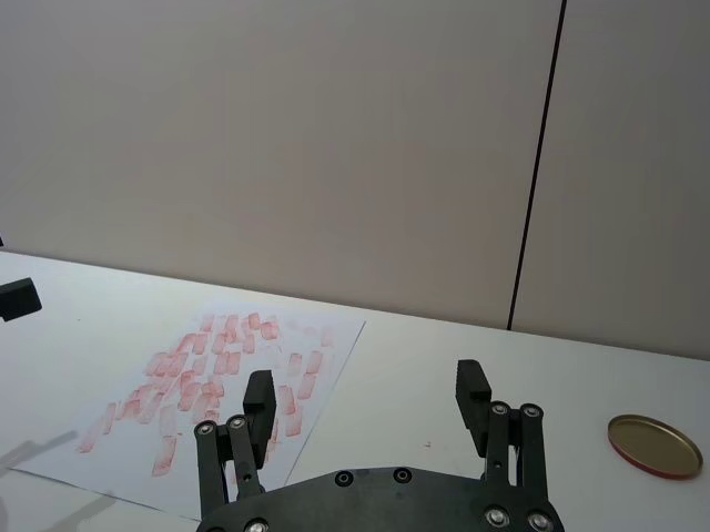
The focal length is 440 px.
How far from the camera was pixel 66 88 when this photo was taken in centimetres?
57.9

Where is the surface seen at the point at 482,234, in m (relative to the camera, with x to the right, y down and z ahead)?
(0.150, -0.037, 0.506)

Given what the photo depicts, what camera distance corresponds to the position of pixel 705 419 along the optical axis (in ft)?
1.315

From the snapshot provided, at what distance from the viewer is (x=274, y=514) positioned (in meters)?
0.097

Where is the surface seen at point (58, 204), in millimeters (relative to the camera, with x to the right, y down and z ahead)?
(-451, -95, 664)

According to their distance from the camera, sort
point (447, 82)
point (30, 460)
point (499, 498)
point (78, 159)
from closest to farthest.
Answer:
1. point (499, 498)
2. point (30, 460)
3. point (447, 82)
4. point (78, 159)

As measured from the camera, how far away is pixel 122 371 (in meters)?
0.446

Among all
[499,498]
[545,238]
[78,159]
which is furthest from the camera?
[78,159]

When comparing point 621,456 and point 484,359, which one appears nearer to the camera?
point 621,456

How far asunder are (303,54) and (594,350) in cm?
46.7

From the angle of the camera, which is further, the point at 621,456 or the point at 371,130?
the point at 371,130

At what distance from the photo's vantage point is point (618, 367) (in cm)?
46.6

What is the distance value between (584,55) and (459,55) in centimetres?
11.6

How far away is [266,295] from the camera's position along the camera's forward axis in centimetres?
60.6

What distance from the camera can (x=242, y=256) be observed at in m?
0.611

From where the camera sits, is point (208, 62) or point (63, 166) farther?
point (63, 166)

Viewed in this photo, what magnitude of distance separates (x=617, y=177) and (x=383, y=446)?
353 mm

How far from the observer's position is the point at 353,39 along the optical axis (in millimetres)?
464

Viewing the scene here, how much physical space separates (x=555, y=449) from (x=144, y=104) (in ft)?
1.980

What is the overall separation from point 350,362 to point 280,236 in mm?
205

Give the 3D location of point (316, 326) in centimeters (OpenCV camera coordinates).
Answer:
(-4.4, 7.3, 53.5)

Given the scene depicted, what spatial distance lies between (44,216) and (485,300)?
2.207ft

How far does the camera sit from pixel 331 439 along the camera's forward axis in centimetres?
37.0
